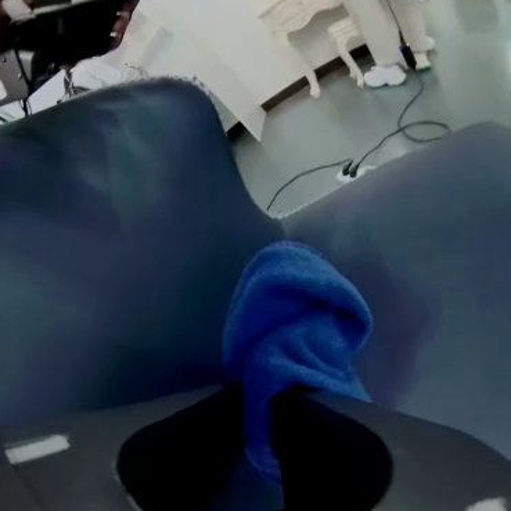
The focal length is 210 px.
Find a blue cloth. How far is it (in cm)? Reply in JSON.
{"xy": [297, 326], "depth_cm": 9.4}
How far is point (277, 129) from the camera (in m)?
1.535
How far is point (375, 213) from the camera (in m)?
0.234
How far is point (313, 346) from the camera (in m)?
0.093
